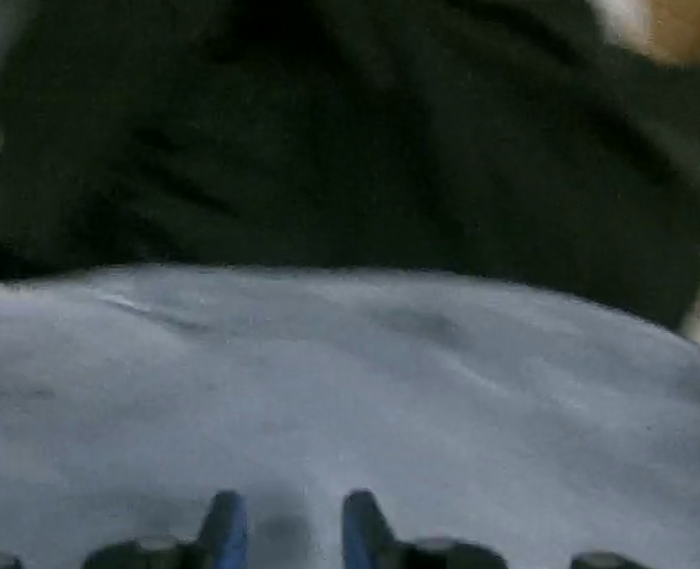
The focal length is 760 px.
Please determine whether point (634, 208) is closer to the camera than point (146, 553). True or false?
False

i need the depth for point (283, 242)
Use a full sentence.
The distance from the camera to point (283, 242) is 0.214 m.

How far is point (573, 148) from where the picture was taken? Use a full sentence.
Judging by eye, point (573, 148) is 0.234 m from the camera.

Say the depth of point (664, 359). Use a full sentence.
In this image, the depth of point (664, 359) is roughly 0.207 m.

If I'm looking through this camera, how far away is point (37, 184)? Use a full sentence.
Relative to the camera, point (37, 184) sits at a depth of 0.214 m.

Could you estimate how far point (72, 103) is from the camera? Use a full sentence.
Judging by eye, point (72, 103) is 0.222 m from the camera.

